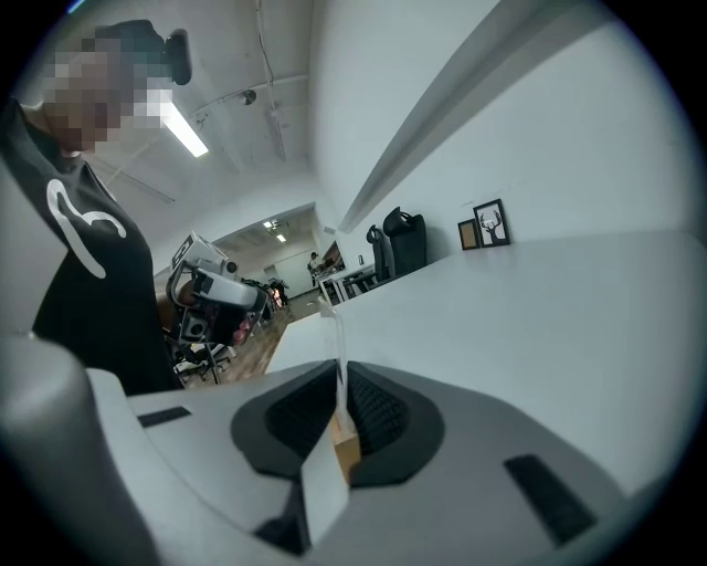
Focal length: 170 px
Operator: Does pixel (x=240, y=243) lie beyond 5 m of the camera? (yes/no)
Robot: No.
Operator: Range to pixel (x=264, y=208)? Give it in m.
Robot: Somewhere near 2.48 m.
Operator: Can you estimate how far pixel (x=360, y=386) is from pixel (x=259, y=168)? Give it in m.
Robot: Roughly 3.48 m in a straight line.
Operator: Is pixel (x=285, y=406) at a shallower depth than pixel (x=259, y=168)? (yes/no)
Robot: Yes.
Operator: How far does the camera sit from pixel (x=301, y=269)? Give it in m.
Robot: About 4.26 m.
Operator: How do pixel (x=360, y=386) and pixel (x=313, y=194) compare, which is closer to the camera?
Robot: Going with pixel (x=360, y=386).
